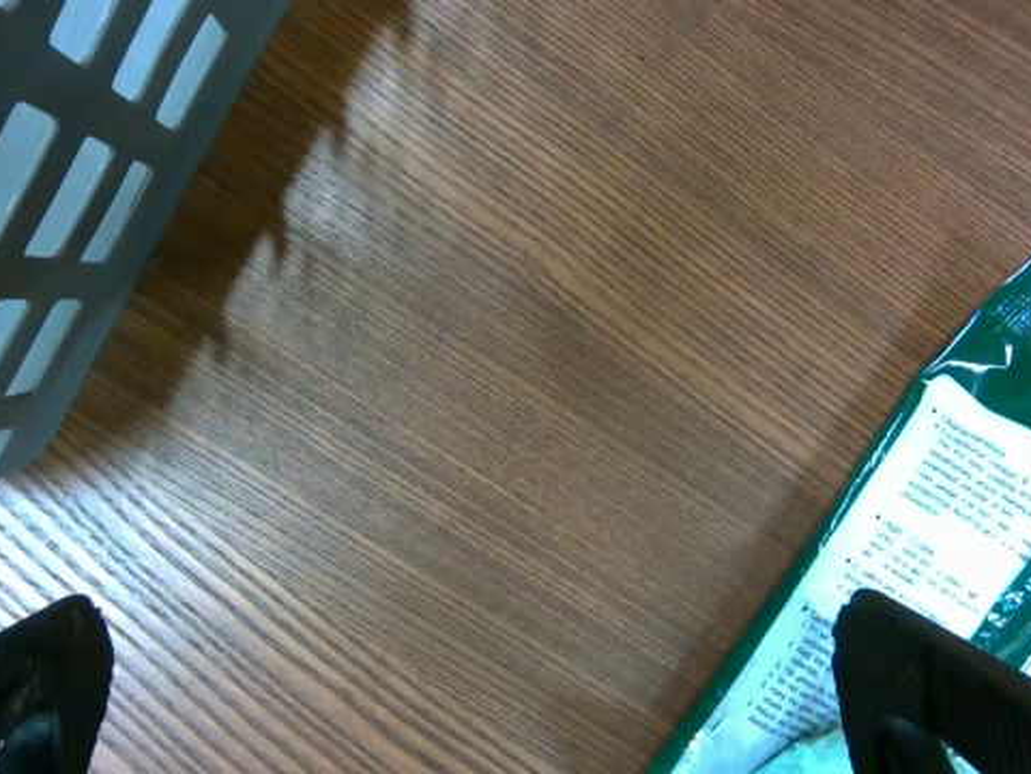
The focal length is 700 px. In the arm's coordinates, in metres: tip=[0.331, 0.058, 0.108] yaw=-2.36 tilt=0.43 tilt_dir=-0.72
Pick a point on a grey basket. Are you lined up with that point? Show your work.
Grey basket: pixel (3, 121)
Going straight down, the gripper lands at: (485, 488)
Gap right in the image ≈ -0.086 m
Gap up in the image ≈ 0.080 m
Image right, in the arm's axes = (cos(yaw), sin(yaw)) = (cos(-2.36), sin(-2.36)) = (-0.710, -0.704)
Image up, in the arm's axes = (-sin(yaw), cos(yaw)) = (0.704, -0.710)
Move = gap right × image right + gap up × image up = -0.086 × (-0.710, -0.704) + 0.080 × (0.704, -0.710) = (0.117, 0.004) m
Goal = tip + move = (0.331, 0.058) + (0.117, 0.004) = (0.448, 0.062) m
Length of the move = √(0.117² + 0.004²) = 0.117 m
Lined up (within 0.02 m)? 0.117 ≥ 0.02, so no
